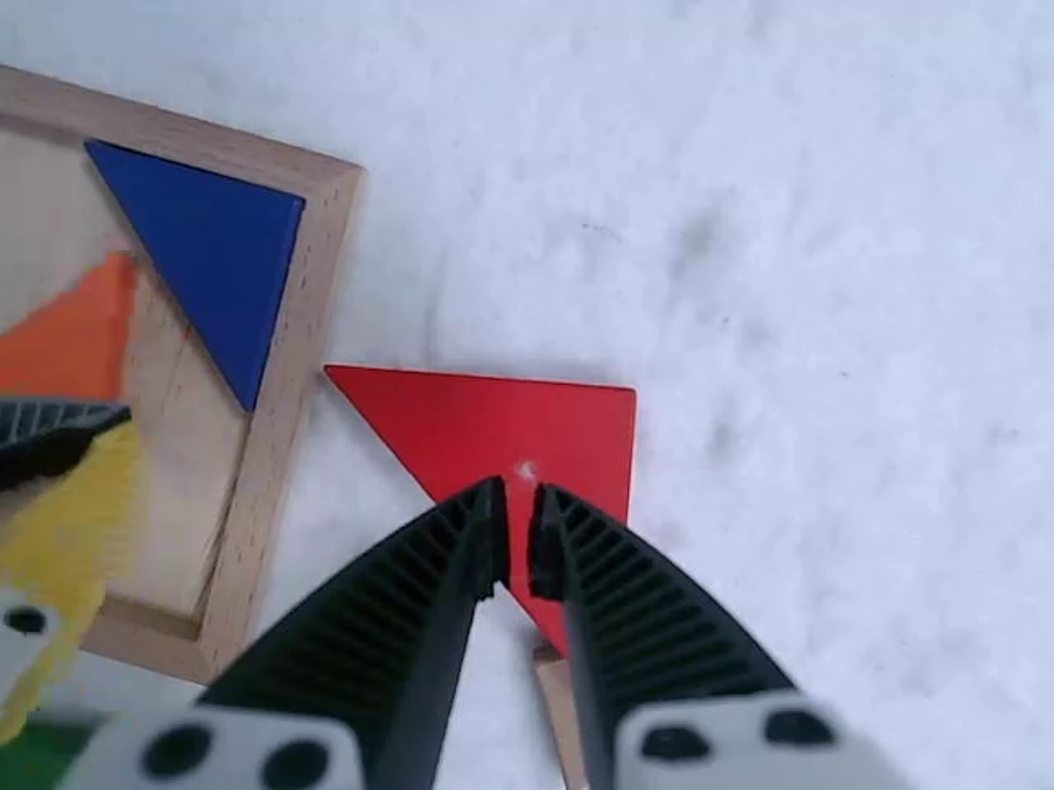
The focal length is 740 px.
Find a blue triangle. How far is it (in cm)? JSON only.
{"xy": [218, 234], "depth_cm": 15.6}
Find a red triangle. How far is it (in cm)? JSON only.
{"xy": [455, 428], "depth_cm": 16.3}
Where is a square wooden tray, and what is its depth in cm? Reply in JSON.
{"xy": [50, 116], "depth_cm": 15.5}
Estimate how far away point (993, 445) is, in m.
0.174
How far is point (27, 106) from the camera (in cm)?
15.5
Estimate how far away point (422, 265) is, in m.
0.166
